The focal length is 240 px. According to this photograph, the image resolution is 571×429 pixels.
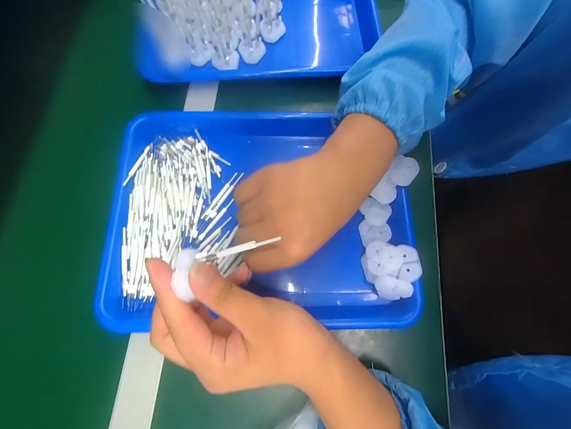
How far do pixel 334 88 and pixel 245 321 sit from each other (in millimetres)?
330

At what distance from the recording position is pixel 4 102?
643 mm

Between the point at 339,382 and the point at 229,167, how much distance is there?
9.85 inches

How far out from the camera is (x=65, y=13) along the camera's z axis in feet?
1.969

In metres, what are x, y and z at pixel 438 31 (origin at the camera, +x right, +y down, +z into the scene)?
(0.134, -0.160, 0.214)

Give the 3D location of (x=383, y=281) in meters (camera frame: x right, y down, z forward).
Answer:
(0.103, 0.070, 0.255)

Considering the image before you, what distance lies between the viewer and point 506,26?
0.214m

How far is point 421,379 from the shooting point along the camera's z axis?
0.254 metres

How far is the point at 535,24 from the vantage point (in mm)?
204

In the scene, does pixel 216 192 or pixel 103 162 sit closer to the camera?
pixel 216 192

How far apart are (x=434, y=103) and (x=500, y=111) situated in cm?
8.5

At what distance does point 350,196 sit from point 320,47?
0.271 metres

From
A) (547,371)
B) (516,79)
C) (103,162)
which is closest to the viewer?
(547,371)

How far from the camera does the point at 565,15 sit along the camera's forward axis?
0.191m

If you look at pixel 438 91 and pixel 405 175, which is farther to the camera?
pixel 405 175

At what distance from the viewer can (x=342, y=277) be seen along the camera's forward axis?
0.292 meters

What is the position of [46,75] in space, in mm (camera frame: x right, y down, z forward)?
(-652, -378, 667)

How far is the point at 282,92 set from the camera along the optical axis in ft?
1.166

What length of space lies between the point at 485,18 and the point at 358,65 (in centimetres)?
11.5

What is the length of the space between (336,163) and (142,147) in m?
0.242

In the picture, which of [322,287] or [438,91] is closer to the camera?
[438,91]

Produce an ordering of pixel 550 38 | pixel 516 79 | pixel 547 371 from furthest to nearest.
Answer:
pixel 516 79 → pixel 550 38 → pixel 547 371

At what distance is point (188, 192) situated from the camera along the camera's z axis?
0.286 meters
